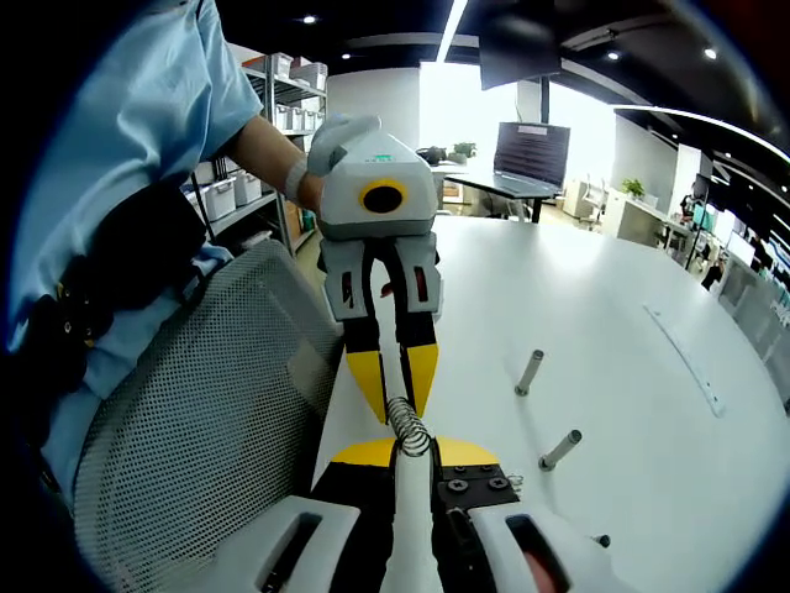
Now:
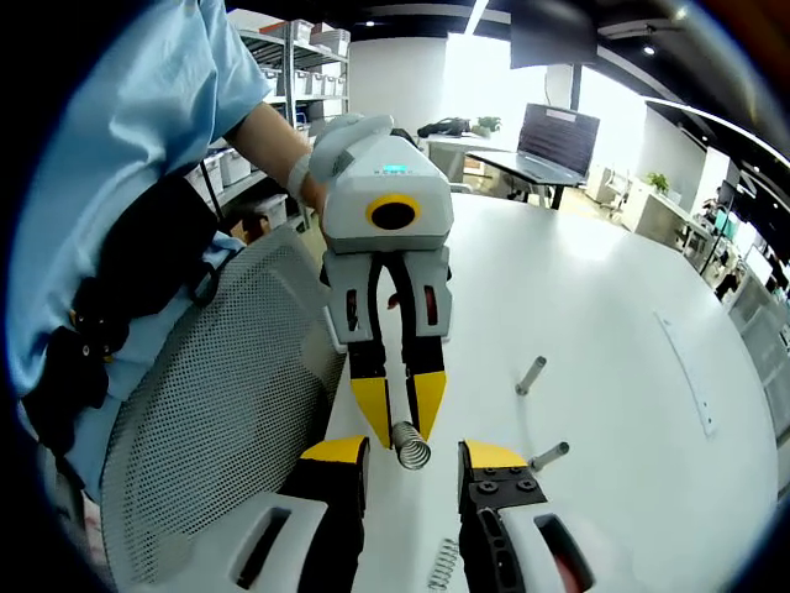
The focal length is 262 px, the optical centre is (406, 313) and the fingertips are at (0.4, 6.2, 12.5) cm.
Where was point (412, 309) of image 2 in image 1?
[404, 288]
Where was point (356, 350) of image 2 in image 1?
[351, 328]
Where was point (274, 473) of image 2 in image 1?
[267, 492]
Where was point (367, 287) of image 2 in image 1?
[361, 269]
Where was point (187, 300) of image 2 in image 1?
[174, 302]
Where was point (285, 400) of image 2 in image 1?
[275, 416]
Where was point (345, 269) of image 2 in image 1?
[340, 254]
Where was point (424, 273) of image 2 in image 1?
[413, 256]
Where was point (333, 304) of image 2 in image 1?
[330, 287]
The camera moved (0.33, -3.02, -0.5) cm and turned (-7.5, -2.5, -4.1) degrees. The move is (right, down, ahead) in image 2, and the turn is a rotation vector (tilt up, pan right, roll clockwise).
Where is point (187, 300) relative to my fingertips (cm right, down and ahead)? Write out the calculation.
In image 1: (174, 302)
Lens distortion: too large to triangulate
Depth by eye ~ 15.4 cm
Right of the camera ~ -17.5 cm
Down from the camera ~ -1.0 cm
Offset = (right, down, depth) - fingertips = (-17.5, -1.0, 15.4) - (0.4, 6.2, 12.5) = (-17.9, -7.2, 2.9) cm
Between the fingers? no
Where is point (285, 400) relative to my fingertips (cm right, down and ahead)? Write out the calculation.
In image 1: (275, 416)
Lens distortion: significant, but it mostly cancels in the depth
Corrected for the turn = (275, 416) rotated by (7.5, 2.5, 4.1) degrees = (288, 368)
Shift in y = 368 - 400 = -32 px
Pixels from centre = 368 - 313 = 55 px
Depth = (focal length * move down - pixels from centre * move ahead) / shift = (262 * (-3.02) - 55 * (-0.5)) / (-32) = (-791.24 - (-27.5)) / (-32) = -763.74 / (-32) = 23.9 cm
Right of the camera ~ -12.5 cm
Down from the camera ~ 9.0 cm
Offset = (right, down, depth) - fingertips = (-12.5, 9.0, 23.9) - (0.4, 6.2, 12.5) = (-12.9, 2.8, 11.4) cm
Between the fingers? no
